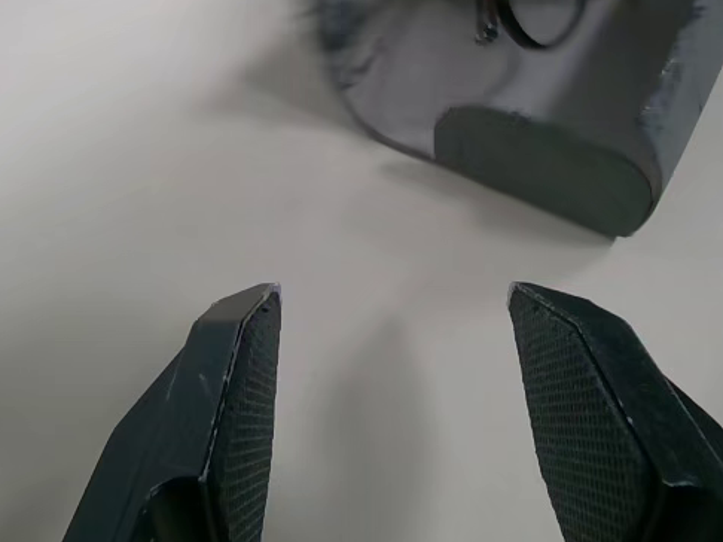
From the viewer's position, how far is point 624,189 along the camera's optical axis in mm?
138

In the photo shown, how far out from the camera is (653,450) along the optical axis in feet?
0.204

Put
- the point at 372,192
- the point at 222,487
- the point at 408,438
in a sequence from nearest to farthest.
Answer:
1. the point at 222,487
2. the point at 408,438
3. the point at 372,192

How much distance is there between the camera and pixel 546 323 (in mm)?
87

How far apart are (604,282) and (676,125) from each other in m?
0.040

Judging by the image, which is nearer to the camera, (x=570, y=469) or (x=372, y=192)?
(x=570, y=469)

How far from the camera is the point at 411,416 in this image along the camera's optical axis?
0.125 m

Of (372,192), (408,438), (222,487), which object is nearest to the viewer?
(222,487)

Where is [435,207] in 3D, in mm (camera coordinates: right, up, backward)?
(20, 17, -161)

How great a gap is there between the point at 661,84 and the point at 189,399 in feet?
0.413

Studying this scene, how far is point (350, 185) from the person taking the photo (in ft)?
0.546

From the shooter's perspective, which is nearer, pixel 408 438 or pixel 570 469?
pixel 570 469

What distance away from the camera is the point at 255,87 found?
0.610 feet

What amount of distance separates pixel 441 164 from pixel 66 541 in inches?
5.41

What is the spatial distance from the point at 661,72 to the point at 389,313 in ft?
0.310

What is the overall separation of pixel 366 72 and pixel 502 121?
6.0cm

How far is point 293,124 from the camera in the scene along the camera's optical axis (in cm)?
17.9

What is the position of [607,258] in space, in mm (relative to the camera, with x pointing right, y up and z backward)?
(61, 3, -149)

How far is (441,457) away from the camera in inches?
4.65

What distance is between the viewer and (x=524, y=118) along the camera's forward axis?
139 mm

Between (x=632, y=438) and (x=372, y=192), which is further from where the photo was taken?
(x=372, y=192)

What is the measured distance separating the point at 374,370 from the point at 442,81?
3.90 inches

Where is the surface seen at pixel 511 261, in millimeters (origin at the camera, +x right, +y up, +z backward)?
(38, 3, -150)
